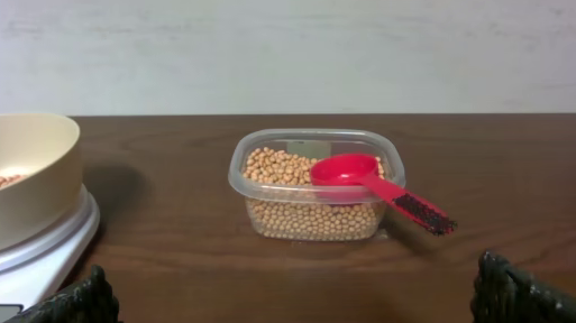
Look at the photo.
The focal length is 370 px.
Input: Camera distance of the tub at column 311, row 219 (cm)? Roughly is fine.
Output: 32 cm
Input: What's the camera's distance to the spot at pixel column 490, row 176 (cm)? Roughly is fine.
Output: 45 cm
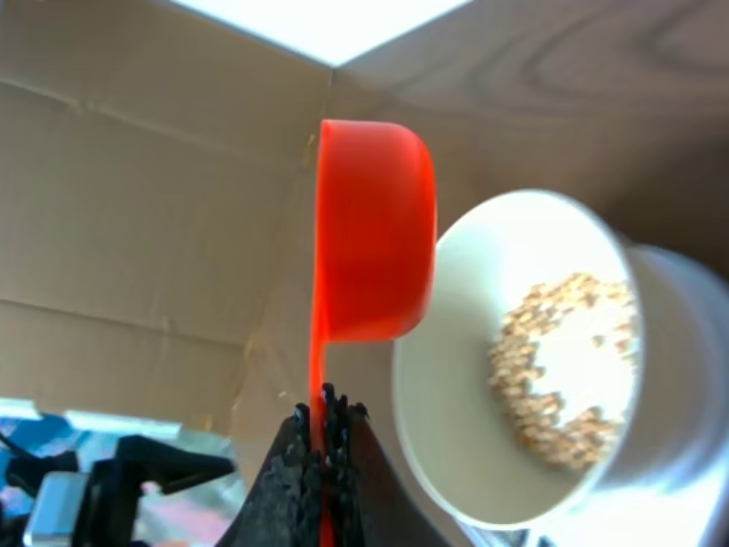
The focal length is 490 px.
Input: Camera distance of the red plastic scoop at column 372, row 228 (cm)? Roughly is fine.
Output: 10 cm
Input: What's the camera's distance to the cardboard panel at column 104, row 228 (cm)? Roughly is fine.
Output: 88 cm
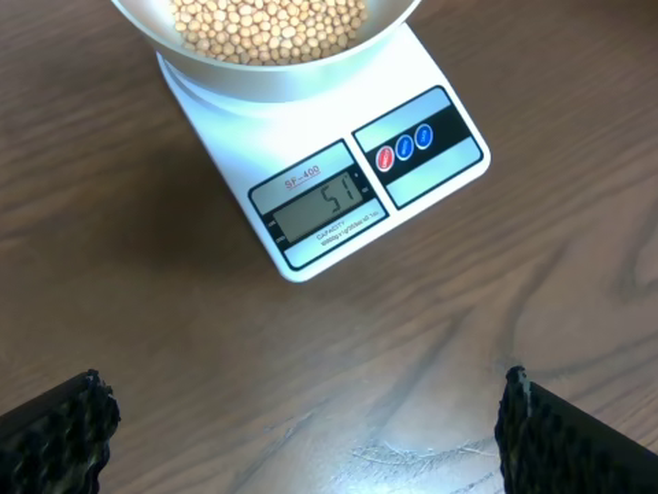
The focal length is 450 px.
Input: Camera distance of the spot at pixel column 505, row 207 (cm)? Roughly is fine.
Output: 30 cm
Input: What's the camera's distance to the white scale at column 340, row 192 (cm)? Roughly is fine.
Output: 27 cm
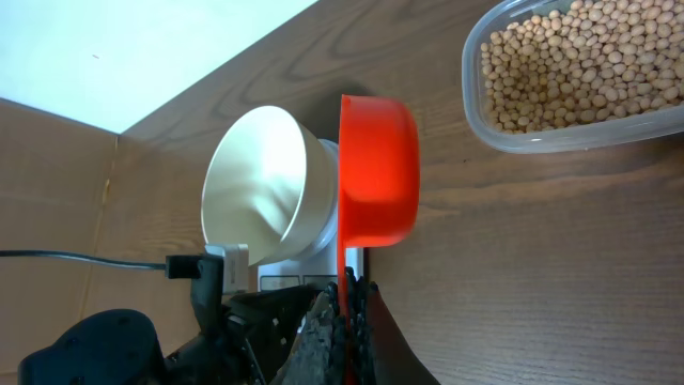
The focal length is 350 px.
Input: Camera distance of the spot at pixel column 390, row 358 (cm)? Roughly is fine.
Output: 6 cm
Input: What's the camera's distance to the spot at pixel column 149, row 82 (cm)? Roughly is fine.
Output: 73 cm
